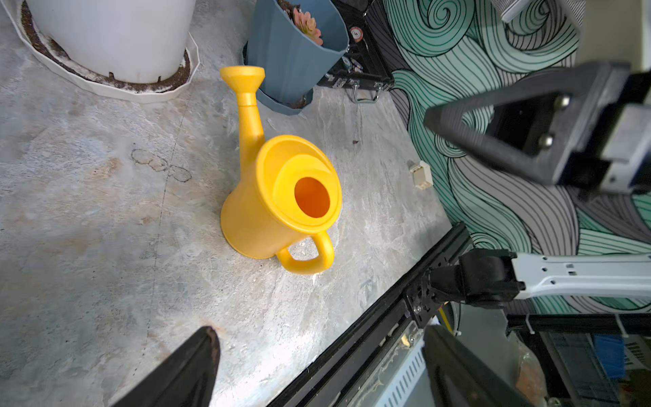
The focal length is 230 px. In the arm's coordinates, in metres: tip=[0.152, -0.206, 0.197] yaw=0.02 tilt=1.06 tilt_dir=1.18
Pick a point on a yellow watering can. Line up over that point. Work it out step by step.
Yellow watering can: at (281, 208)
Where the gripper would land: (214, 331)
Gap right in the picture ≈ 0.009 m
Gap up in the picture ≈ 0.086 m
Picture right, in the arm's axes = (cos(yaw), sin(yaw)) = (cos(0.02), sin(0.02)) = (1.000, 0.020)
Picture up, in the arm's axes = (-sin(yaw), cos(yaw)) = (-0.020, 1.000)
Move = gap right · picture right + gap up · picture up = 0.009 · (1.000, 0.020) + 0.086 · (-0.020, 1.000) = (0.007, 0.086) m
Target = tip + move = (0.152, -0.206) + (0.007, 0.086) = (0.159, -0.120) m
Distance to move = √(0.007² + 0.086²) = 0.086 m
Lined up before moving (within 0.02 m)? 0.086 ≥ 0.02, so no
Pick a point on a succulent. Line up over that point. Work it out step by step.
Succulent: at (306, 23)
Where the gripper would land: (214, 331)
Gap right in the picture ≈ 0.030 m
Gap up in the picture ≈ 0.377 m
Picture right, in the arm's axes = (cos(yaw), sin(yaw)) = (cos(0.02), sin(0.02)) = (1.000, 0.020)
Picture up, in the arm's axes = (-sin(yaw), cos(yaw)) = (-0.020, 1.000)
Move = gap right · picture right + gap up · picture up = 0.030 · (1.000, 0.020) + 0.377 · (-0.020, 1.000) = (0.022, 0.378) m
Target = tip + move = (0.152, -0.206) + (0.022, 0.378) = (0.174, 0.172) m
Distance to move = √(0.022² + 0.378²) = 0.379 m
Lined up before moving (within 0.02 m)? 0.379 ≥ 0.02, so no
